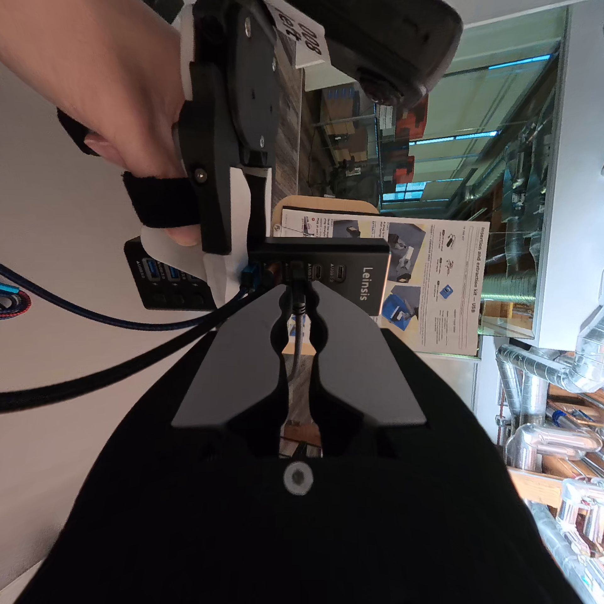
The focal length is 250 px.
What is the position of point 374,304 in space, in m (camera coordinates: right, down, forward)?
(0.048, 0.002, 0.169)

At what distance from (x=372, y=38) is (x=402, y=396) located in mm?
128

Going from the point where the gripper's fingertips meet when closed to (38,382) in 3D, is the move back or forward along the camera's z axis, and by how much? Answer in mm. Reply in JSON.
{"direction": "forward", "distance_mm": 140}

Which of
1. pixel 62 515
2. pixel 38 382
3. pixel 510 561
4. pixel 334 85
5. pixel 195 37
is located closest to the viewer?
pixel 510 561

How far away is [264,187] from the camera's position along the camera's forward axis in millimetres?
160

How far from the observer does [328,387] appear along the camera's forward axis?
73 mm

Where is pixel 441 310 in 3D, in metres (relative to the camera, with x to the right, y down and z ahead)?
(0.299, 0.017, 0.543)

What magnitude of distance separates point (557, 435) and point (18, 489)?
3.679 meters

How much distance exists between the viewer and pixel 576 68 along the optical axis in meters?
2.136

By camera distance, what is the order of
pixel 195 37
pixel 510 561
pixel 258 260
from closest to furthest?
1. pixel 510 561
2. pixel 195 37
3. pixel 258 260

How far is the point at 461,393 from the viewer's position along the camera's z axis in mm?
3723

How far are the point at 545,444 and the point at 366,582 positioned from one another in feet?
12.184

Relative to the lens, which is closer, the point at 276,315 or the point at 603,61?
the point at 276,315

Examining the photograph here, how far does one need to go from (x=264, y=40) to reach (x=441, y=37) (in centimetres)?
7.8

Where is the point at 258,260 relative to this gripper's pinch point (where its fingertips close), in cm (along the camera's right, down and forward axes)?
(-2.6, -1.8, 1.3)

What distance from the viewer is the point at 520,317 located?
3.441 meters

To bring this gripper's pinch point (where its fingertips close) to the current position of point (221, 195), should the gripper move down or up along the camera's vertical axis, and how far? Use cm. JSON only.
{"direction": "up", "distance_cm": 4.0}

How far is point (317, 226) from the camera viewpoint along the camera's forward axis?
54.1 centimetres

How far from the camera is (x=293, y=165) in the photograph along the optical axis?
2.861 metres

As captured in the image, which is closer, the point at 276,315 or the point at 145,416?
the point at 145,416

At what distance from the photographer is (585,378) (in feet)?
6.748

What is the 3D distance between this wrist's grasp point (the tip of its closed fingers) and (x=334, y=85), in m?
3.842

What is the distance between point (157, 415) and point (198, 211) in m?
0.092

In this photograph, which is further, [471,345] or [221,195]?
[471,345]

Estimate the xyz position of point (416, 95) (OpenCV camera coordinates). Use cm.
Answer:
(4.8, -8.6, 10.6)

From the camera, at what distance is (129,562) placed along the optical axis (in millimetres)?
40

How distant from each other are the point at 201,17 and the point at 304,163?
140.25 inches
